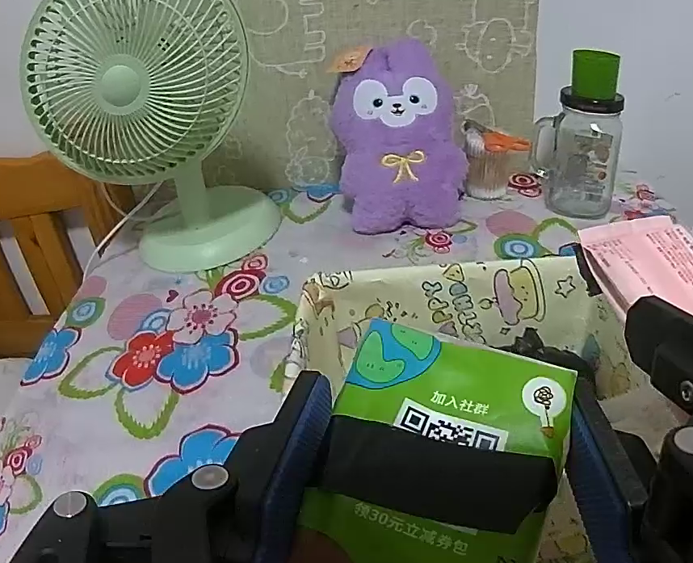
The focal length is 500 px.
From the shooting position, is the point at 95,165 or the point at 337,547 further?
the point at 95,165

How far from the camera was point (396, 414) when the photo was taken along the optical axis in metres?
0.102

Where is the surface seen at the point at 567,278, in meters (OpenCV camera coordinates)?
(0.137, -0.001, 0.288)

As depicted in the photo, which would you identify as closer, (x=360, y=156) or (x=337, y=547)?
(x=337, y=547)

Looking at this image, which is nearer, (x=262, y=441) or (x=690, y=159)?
(x=262, y=441)

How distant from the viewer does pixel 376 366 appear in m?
0.111

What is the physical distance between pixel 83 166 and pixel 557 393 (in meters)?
0.450

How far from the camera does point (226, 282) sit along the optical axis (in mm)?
485

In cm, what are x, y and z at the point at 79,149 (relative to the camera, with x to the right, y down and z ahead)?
(-24.6, -11.2, 39.1)

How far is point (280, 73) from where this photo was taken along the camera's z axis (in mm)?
573

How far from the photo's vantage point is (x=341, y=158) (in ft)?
2.079

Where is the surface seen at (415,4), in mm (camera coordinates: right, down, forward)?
(70, -326, 518)

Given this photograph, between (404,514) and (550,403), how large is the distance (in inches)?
1.55

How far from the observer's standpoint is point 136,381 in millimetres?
381

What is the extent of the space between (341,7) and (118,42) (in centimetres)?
28.9

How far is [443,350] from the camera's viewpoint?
111 mm

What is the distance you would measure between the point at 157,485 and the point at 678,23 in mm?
770

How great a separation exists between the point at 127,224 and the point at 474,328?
1.630 feet

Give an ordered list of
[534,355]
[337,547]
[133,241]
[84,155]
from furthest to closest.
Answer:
[133,241], [84,155], [534,355], [337,547]

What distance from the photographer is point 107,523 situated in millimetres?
74

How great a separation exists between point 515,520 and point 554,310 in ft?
0.784

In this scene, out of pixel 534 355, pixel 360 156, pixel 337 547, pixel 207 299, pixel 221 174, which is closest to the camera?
pixel 337 547

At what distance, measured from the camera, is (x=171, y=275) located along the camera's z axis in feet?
1.671
